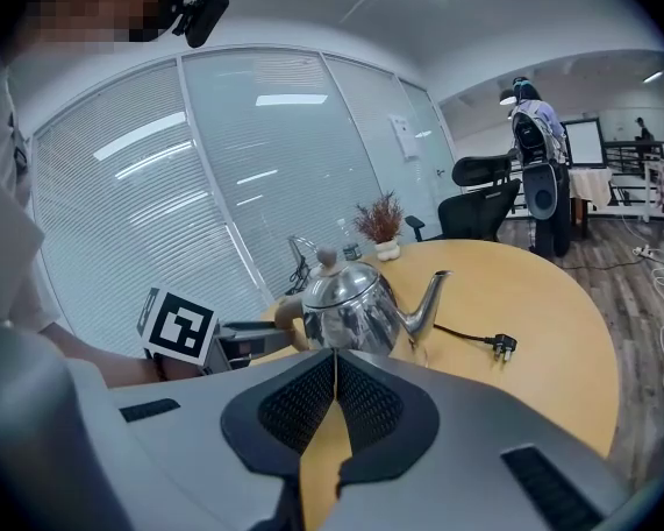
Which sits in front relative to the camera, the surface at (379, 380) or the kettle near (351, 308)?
surface at (379, 380)
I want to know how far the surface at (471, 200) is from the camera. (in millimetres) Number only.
659
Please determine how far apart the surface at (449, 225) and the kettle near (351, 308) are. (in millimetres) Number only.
884
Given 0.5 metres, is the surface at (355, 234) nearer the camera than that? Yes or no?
No.
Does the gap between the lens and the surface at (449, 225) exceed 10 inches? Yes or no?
Yes.
